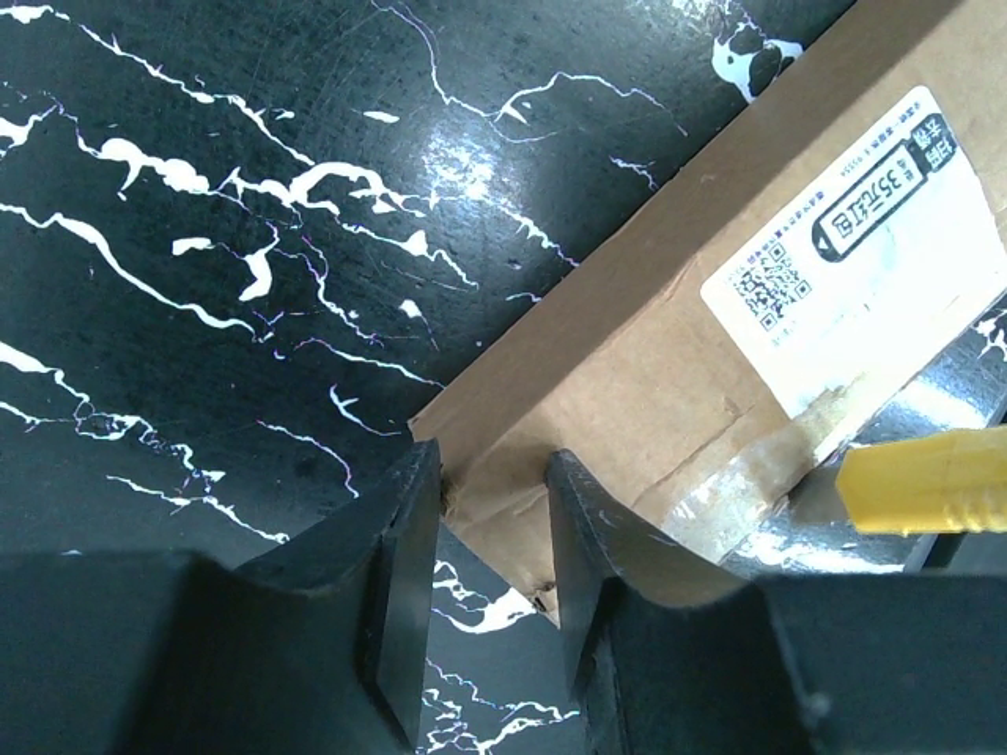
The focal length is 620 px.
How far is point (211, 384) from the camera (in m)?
0.19
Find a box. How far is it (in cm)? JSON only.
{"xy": [823, 250], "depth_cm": 15.0}
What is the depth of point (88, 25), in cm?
16.5
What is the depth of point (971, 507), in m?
0.12
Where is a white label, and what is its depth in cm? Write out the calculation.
Pixel: (886, 250)
Endpoints: (759, 373), (975, 175)
Size in the image = √((975 − 759)² + (373 − 175)²) = 293 px
Physical size ≈ 7.5 cm
Distance from the camera = focal length × physical size ÷ size in the image = 620 × 7.5 ÷ 293 = 15.9 cm
